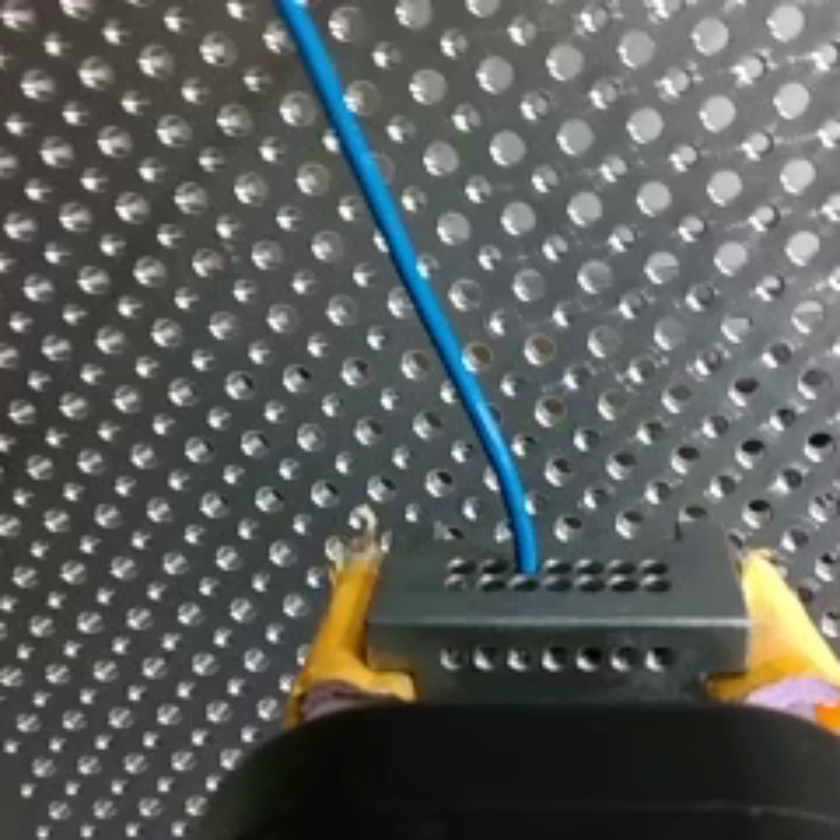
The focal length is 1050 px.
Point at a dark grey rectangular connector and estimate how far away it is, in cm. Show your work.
Pixel: (614, 628)
Edges: (368, 628), (742, 609)
Size in the image = sqrt((742 - 368)**2 + (628 - 609)**2) = 374 px
True size ~ 4.0 cm
Depth = focal length * true size / size in the image = 1050 * 4.0 / 374 = 11.2 cm
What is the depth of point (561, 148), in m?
0.301
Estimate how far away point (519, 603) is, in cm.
11.5
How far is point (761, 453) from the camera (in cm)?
32.4
